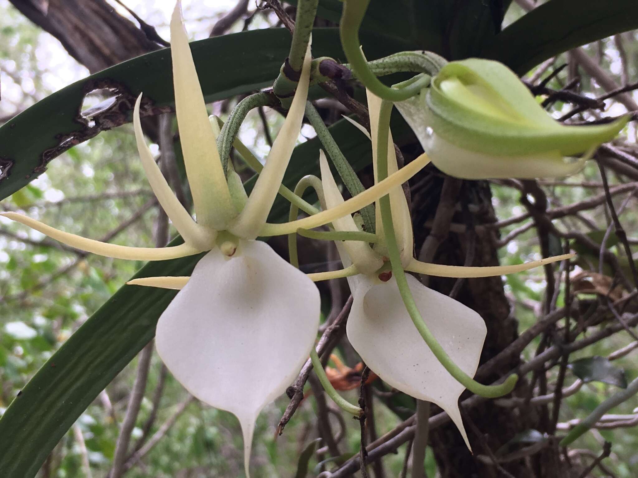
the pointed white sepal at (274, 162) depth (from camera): 4.8 in
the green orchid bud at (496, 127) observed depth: 3.8 in
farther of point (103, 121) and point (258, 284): point (103, 121)
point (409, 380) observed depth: 5.1 in
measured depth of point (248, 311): 4.7 in
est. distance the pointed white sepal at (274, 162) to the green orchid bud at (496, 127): 1.8 in
